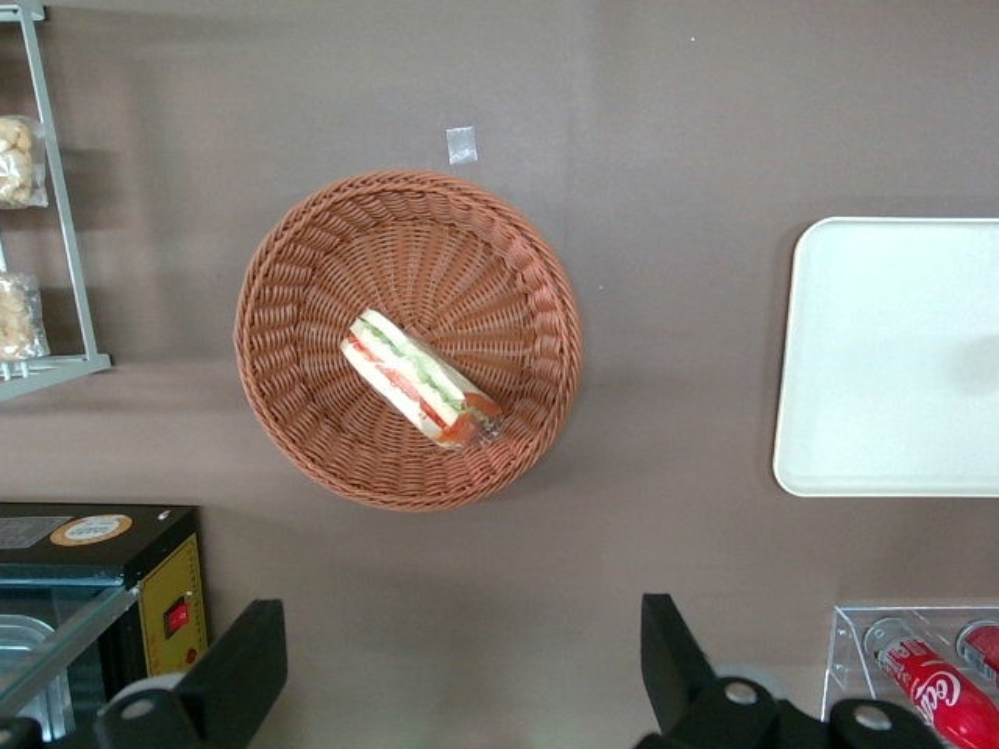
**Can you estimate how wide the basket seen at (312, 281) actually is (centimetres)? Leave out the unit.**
29.5

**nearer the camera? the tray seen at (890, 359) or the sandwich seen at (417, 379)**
sandwich

